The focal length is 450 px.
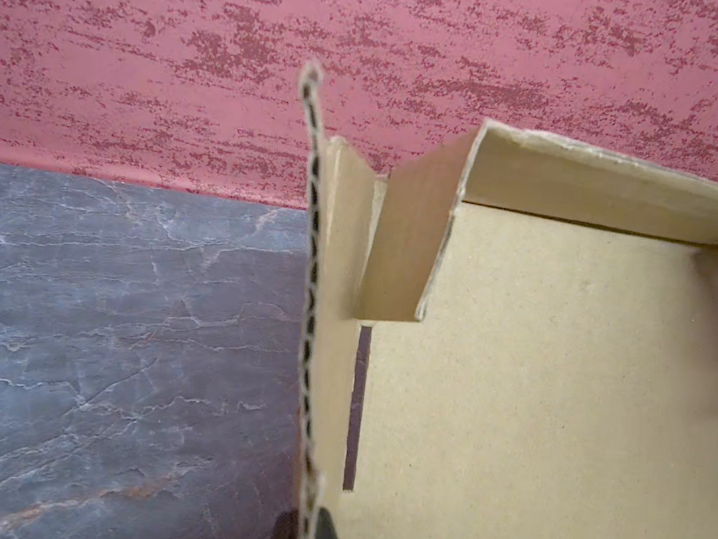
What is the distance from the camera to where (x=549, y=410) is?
0.175 meters

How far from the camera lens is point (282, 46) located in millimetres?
358

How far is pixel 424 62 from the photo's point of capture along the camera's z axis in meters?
0.390

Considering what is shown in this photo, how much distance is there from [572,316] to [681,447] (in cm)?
8.1

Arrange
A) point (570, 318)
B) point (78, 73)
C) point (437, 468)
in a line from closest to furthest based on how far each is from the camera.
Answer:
point (437, 468)
point (570, 318)
point (78, 73)

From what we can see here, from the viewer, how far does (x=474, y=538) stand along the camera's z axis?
0.165 metres

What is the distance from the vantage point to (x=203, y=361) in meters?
0.257

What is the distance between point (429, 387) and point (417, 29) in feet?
1.006

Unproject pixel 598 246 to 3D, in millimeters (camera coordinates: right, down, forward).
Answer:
(87, -8, 180)

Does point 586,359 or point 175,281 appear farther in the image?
point 175,281

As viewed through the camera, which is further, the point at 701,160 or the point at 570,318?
the point at 701,160

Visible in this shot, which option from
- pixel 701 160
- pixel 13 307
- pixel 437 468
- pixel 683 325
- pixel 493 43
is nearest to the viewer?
pixel 437 468

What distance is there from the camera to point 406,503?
15.2 centimetres

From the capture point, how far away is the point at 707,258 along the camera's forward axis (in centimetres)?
20.3

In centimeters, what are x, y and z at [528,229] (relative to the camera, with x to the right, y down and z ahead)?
(5.8, -1.3, 16.7)

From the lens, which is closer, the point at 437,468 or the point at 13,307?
the point at 437,468

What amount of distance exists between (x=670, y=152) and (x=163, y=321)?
19.93 inches

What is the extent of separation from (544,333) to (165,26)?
0.331 metres

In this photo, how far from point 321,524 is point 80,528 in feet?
0.501

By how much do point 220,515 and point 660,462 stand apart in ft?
0.618

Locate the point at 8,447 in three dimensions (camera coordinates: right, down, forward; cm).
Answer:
(-16.2, 7.7, 18.7)

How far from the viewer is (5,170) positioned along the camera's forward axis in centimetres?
32.8

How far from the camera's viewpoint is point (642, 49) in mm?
423
